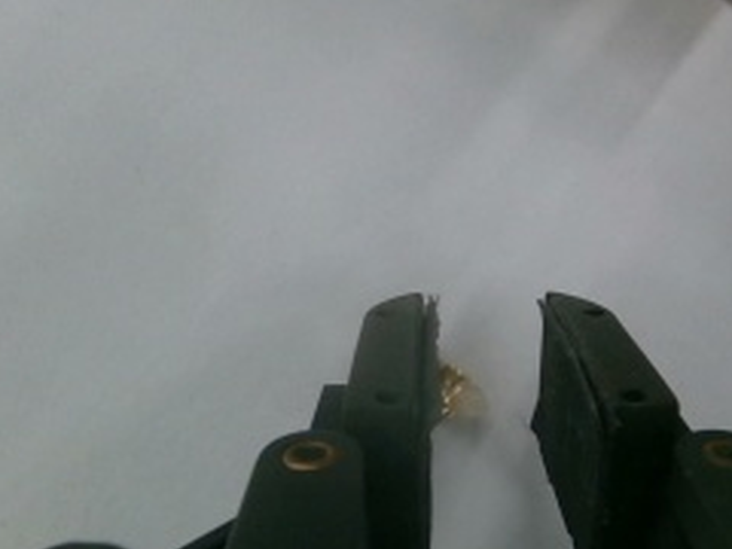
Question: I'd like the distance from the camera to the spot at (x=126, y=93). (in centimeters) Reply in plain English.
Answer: Looks like 14.8 cm.

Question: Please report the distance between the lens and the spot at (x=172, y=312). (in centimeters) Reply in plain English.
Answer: About 13.8 cm from the camera.

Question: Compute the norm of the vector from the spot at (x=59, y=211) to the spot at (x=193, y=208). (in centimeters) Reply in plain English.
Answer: roughly 2.8 cm

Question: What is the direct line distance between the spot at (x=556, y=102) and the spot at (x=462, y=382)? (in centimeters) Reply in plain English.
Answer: It comes to 6.4 cm.

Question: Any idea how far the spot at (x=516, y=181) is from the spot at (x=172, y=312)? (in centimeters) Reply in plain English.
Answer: approx 7.6 cm

